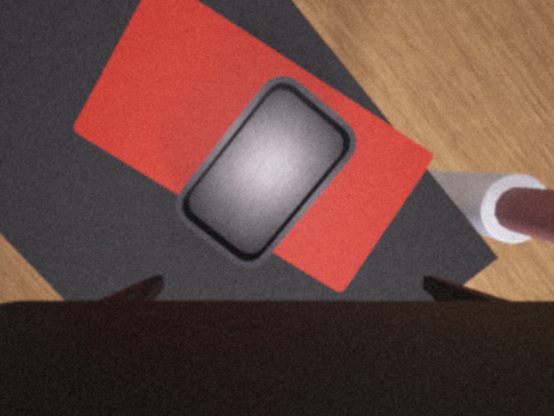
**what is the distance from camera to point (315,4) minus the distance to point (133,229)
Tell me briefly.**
About 0.629 m further away.

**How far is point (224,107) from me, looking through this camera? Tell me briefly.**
Approximately 0.416 m.

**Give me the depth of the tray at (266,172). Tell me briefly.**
About 0.426 m from the camera.

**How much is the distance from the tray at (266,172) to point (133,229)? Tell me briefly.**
Around 0.200 m, point to point.

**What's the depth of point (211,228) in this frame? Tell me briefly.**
Roughly 0.432 m from the viewpoint.

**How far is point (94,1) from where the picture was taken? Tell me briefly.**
Point (94,1) sits about 0.395 m away.

